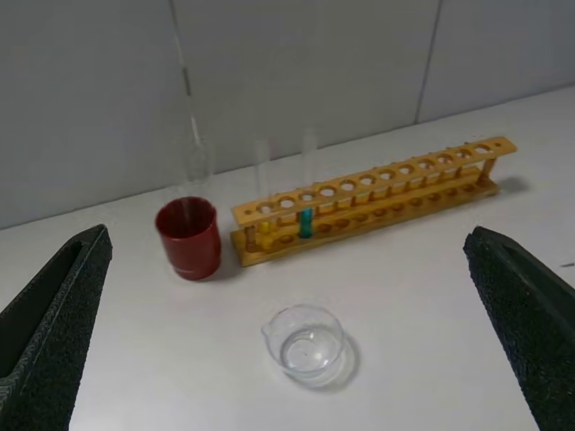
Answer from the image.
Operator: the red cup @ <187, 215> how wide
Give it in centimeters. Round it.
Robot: The red cup @ <187, 215>: about 7 centimeters.
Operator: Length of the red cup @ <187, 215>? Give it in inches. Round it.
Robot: Around 4 inches, longest side.
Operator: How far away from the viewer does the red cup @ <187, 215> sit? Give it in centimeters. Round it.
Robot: Close to 62 centimeters.
